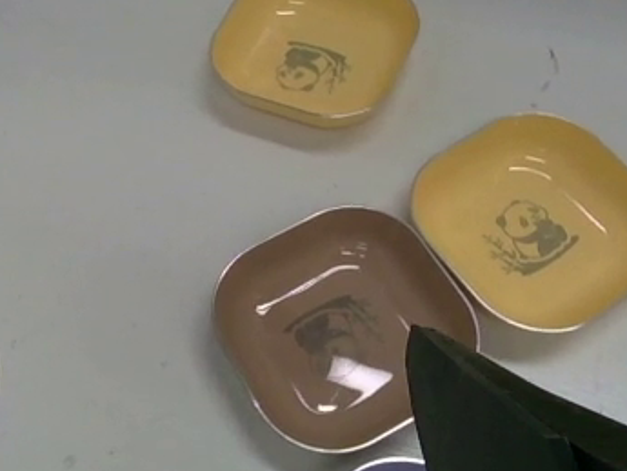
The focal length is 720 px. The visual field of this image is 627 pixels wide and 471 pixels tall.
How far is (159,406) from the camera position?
1.431 feet

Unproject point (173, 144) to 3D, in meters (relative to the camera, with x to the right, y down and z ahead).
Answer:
(-0.105, -0.068, 0.534)

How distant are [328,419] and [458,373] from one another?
32.3 cm

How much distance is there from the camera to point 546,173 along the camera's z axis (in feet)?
1.70

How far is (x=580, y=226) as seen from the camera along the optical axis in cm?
50.2

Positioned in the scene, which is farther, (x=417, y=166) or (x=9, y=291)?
(x=417, y=166)

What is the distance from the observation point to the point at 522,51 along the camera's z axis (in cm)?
58.2

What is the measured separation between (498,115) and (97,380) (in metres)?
0.34

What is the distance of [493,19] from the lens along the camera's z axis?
0.60 meters

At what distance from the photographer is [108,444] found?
0.42m

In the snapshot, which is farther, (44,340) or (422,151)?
(422,151)

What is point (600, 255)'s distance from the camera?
0.49 m

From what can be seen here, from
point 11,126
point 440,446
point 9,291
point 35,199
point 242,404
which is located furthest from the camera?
point 11,126

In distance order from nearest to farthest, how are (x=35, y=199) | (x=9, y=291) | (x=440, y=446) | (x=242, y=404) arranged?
1. (x=440, y=446)
2. (x=242, y=404)
3. (x=9, y=291)
4. (x=35, y=199)

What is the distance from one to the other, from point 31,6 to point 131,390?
0.36m

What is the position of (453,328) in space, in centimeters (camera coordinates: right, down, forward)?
(8.4, 5.6, 44.6)

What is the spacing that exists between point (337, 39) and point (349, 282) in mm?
216

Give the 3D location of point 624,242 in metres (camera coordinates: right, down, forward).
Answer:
(0.200, 0.005, 0.490)

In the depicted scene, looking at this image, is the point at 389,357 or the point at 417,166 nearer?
the point at 389,357

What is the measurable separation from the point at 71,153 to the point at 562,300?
359 millimetres

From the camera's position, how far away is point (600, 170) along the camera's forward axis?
1.660 feet

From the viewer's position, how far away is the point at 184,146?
0.53m

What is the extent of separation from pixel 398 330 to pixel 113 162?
24.1 cm
